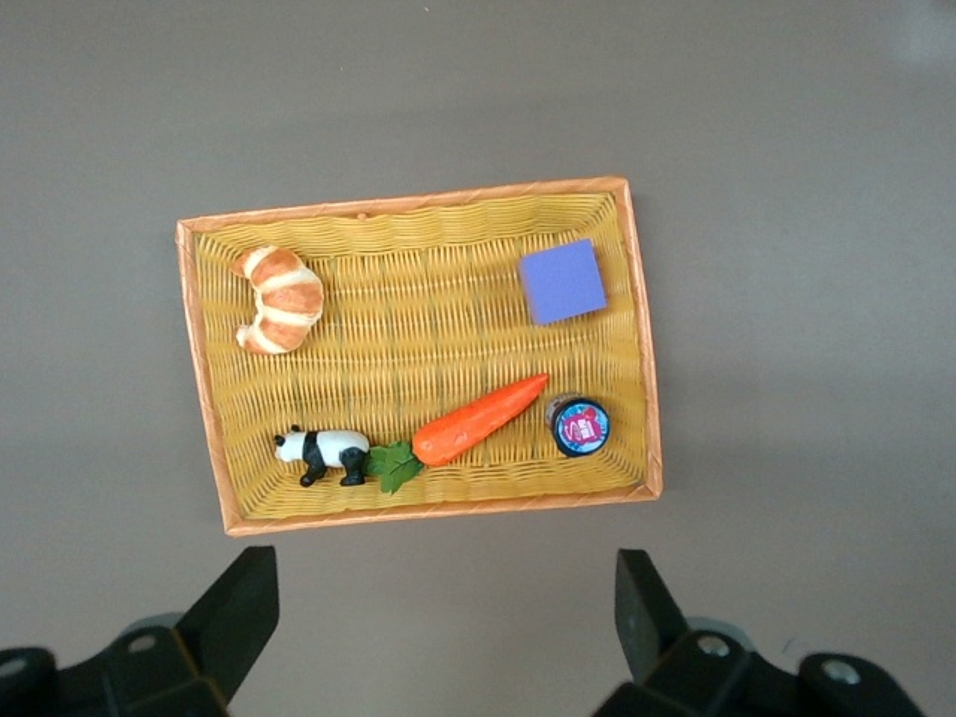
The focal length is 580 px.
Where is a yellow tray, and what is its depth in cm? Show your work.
Pixel: (643, 374)
Edges: (197, 381), (650, 335)
Apparent size = sqrt((650 - 197)^2 + (381 - 335)^2) = 455 px
Real size: about 39.6 cm
Distance from the camera = focal length * real size / apparent size = 580 * 39.6 / 455 = 50.5 cm
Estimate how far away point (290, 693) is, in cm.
58.5
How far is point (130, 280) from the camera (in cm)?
56.3
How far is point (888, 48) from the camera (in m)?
0.540
